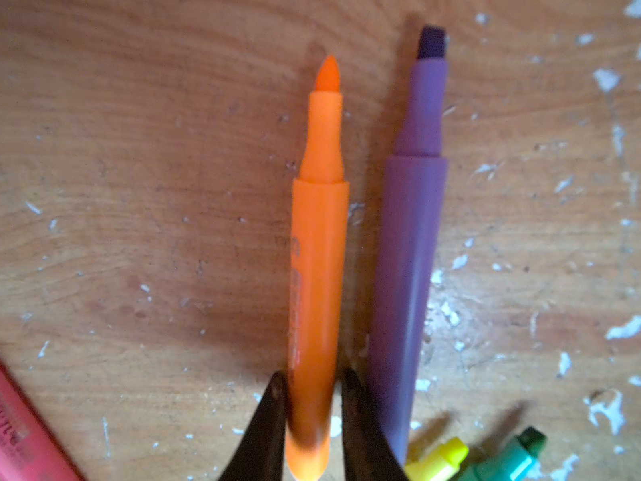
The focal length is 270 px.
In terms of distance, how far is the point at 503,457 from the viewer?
9.7 cm

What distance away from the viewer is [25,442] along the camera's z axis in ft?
0.337

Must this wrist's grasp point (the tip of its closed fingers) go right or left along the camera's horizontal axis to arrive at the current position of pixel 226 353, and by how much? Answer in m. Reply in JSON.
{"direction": "left", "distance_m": 0.028}

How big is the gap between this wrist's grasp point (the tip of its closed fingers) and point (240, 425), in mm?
33

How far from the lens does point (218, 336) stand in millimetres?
93

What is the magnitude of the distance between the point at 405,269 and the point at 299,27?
0.063 meters

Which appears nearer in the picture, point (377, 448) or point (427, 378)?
point (377, 448)

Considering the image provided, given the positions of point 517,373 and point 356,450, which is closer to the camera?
point 356,450

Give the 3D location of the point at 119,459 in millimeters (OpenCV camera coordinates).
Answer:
(-85, 86, 112)

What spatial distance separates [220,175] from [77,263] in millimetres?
58

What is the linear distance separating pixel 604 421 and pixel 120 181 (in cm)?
17.6

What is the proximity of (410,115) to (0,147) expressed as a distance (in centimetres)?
11.7

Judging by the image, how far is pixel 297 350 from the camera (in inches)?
3.15

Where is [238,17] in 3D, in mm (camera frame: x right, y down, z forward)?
(-21, -52, 65)

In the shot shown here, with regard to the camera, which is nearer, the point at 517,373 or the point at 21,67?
the point at 21,67

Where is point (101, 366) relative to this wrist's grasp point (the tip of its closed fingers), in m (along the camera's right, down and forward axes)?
(-0.077, -0.004, 0.001)

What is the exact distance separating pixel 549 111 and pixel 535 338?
0.209 ft

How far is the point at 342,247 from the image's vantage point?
73mm

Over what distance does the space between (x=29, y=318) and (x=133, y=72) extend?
0.091m

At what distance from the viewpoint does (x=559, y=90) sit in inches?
2.72

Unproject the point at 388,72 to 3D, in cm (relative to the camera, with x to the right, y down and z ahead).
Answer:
(1.7, -4.0, 6.8)

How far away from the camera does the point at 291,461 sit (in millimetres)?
94

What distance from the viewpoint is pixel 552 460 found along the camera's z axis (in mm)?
105

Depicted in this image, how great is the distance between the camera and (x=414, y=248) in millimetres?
70

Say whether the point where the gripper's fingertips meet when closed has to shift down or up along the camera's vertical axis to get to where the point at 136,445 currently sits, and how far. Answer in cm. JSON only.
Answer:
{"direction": "down", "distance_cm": 3.1}
